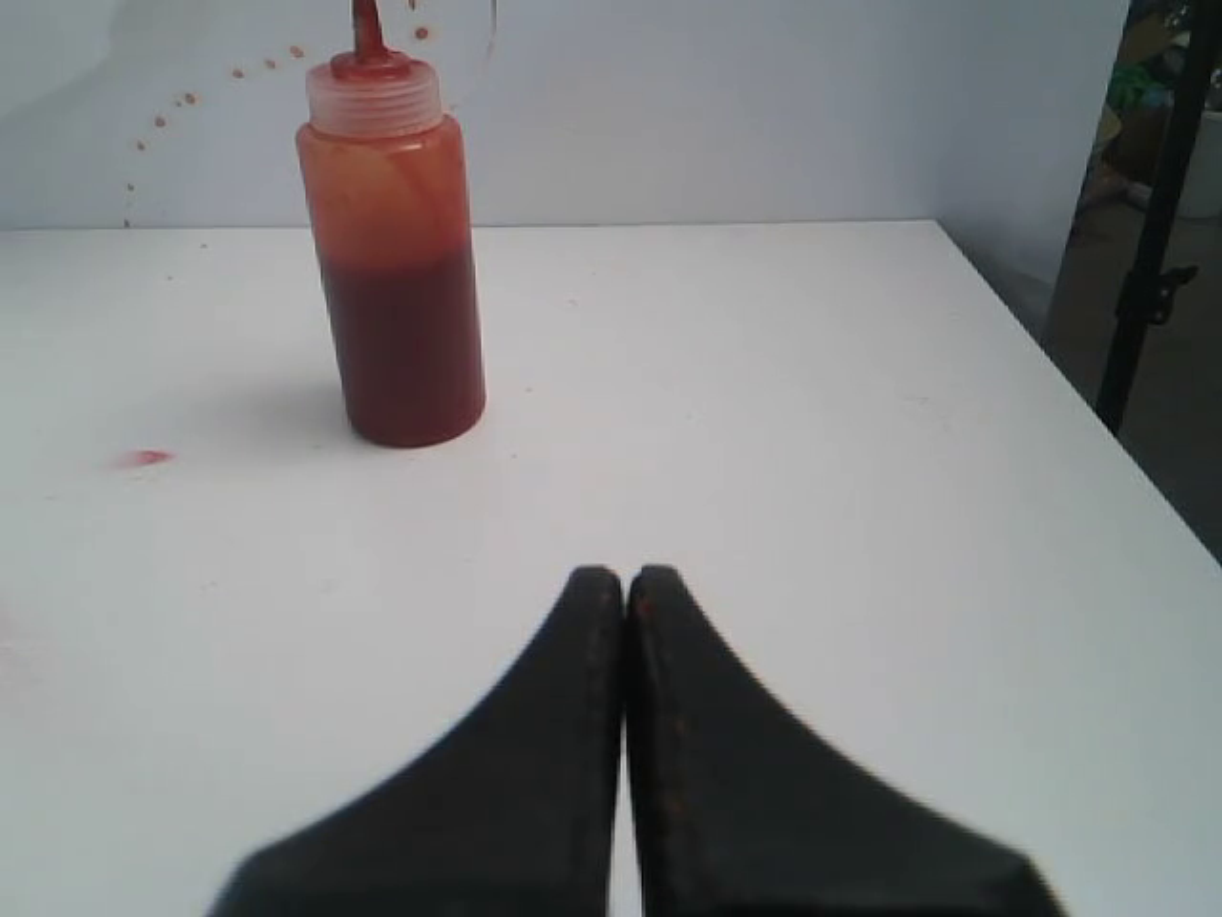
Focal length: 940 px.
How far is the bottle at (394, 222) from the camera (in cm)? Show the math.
Real span ≈ 7.2 cm
Edges: (314, 237), (468, 210)
Span in the image = √((468 − 314)² + (237 − 210)²) = 156 px
Distance = focal length × real span / span in the image = 940 × 7.2 / 156 = 43.4 cm
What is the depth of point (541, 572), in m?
0.390
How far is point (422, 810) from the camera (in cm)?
6.3
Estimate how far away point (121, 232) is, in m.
0.693
